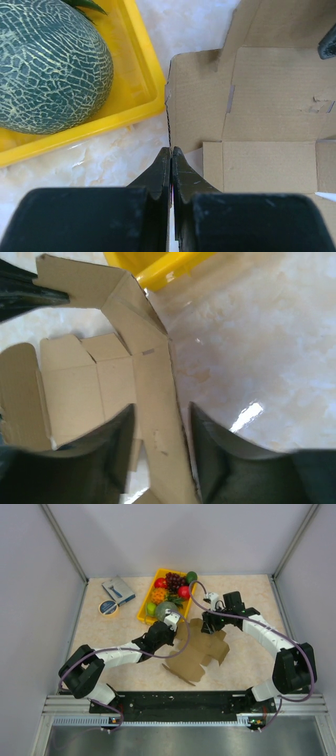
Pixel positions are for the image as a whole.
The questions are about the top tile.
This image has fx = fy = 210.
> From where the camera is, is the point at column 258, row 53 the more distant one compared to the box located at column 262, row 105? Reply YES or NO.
NO
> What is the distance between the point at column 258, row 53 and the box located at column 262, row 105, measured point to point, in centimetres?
5.2 cm
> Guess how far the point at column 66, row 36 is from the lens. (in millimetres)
145 mm
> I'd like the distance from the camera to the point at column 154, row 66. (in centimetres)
18.9 cm
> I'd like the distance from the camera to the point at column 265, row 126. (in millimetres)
214 mm
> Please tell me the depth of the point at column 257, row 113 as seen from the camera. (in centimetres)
20.4 cm
